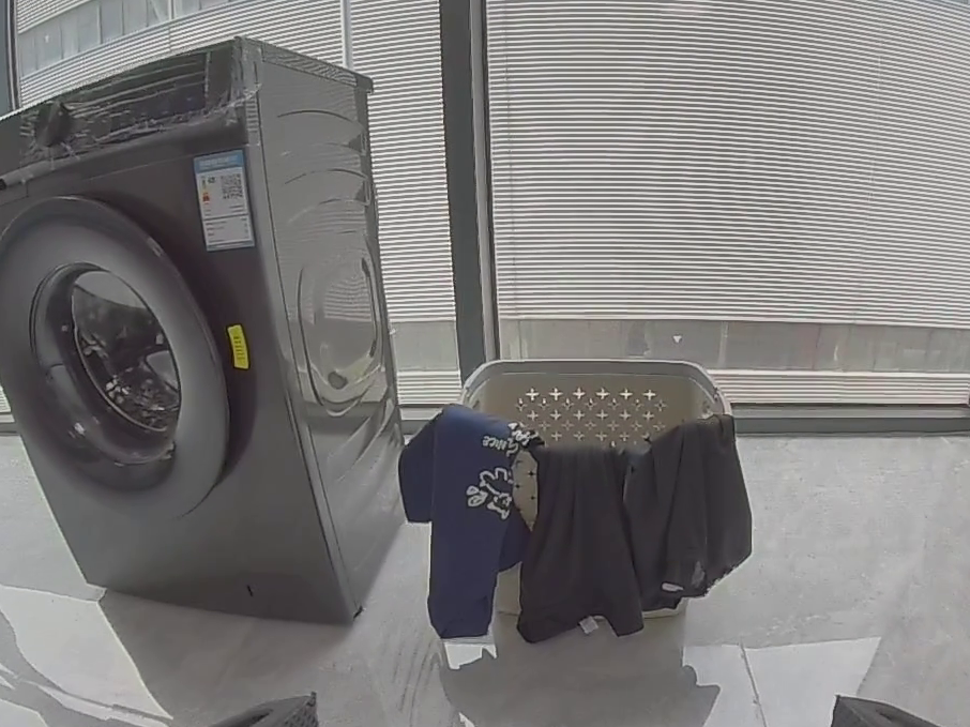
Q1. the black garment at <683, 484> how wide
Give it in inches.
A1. 6.5 inches

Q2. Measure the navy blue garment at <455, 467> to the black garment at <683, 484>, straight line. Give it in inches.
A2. 11.6 inches

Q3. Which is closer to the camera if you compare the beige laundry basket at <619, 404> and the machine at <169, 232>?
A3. the machine

